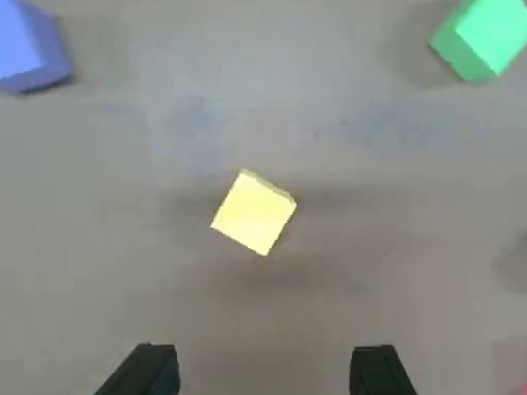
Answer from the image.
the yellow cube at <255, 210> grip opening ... 0.06 metres.
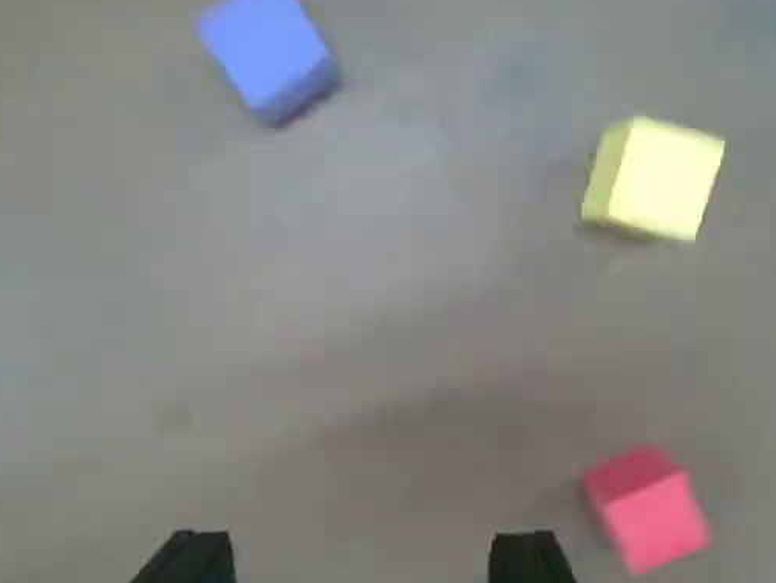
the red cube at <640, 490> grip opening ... 0.07 metres.
